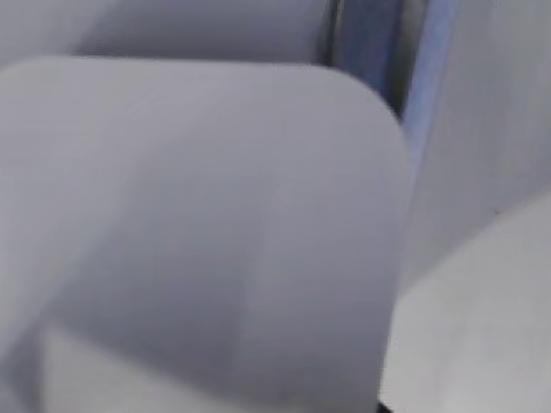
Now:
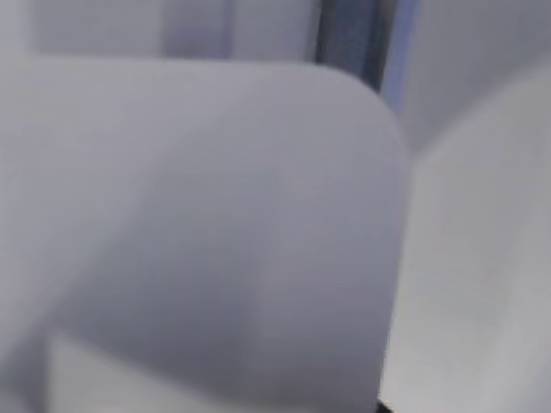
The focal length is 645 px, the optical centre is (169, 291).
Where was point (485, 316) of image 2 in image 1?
[528, 341]
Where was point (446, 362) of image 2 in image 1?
[479, 395]
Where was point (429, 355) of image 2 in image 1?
[459, 387]
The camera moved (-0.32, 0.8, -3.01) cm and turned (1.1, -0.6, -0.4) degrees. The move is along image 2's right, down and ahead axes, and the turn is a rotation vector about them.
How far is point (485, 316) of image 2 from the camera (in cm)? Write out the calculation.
Same point in image 1: (528, 341)
Lens distortion: small
Corrected for the turn = (528, 341) rotated by (-1.1, 0.6, 0.4) degrees = (537, 356)
Parallax in x = 537 − 485 = 52 px
Pixels from centre = 537 − 169 = 368 px
Depth = (focal length × move right − pixels from centre × move ahead) ÷ parallax = (645 × (-0.32) − 368 × (-3.01)) ÷ 52 = (-206.4 − (-1107.68)) ÷ 52 = 901.28 ÷ 52 = 17.3 cm
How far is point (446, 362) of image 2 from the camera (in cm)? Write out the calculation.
Same point in image 1: (479, 395)
Lens distortion: small
Corrected for the turn = (479, 395) rotated by (-1.1, 0.6, 0.4) degrees = (488, 411)
Parallax in y = 411 − 362 = 49 px
Pixels from centre = 411 − 291 = 120 px
Depth = (focal length × move down − pixels from centre × move ahead) ÷ parallax = (645 × 0.8 − 120 × (-3.01)) ÷ 49 = (516 − (-361.2)) ÷ 49 = 877.2 ÷ 49 = 17.9 cm
